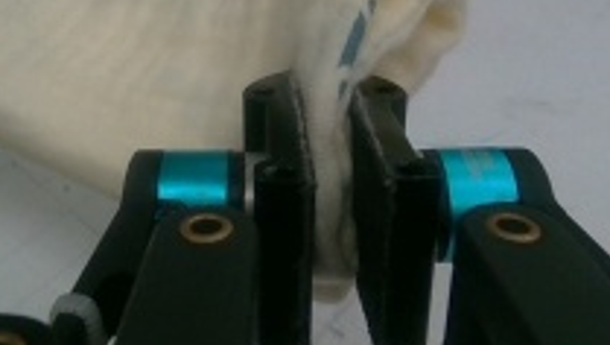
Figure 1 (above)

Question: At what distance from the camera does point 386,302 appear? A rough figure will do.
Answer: The camera is 8cm from point 386,302.

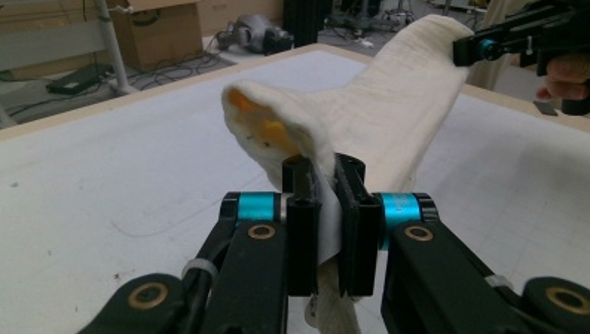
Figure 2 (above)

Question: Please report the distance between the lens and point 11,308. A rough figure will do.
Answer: 19cm from the camera.

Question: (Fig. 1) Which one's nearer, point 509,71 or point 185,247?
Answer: Closer: point 185,247

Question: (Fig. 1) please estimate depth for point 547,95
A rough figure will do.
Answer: 28cm from the camera.

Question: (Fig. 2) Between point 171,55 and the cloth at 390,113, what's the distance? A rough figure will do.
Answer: 247cm or so.

